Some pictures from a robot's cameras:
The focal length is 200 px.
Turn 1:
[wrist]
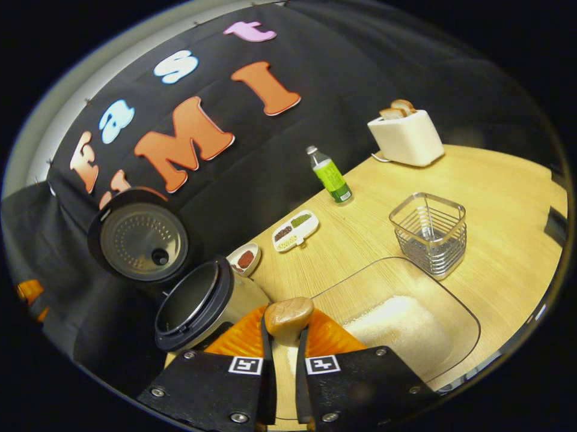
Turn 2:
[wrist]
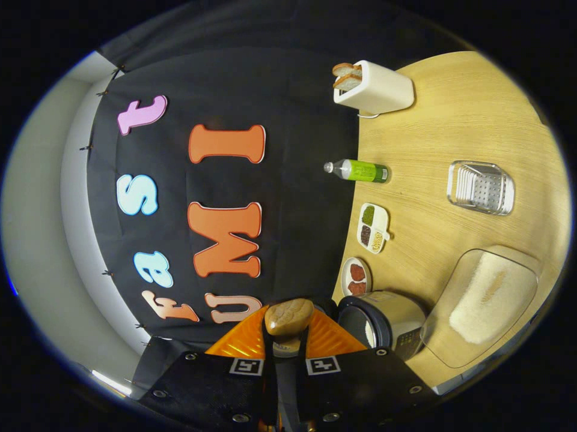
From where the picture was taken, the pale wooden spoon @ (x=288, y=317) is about 9.1 centimetres away.
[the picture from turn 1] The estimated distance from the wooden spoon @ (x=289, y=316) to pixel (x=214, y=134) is 74.9 centimetres.
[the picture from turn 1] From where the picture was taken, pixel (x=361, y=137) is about 72.5 centimetres away.
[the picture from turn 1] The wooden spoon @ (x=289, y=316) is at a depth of 8.7 centimetres.
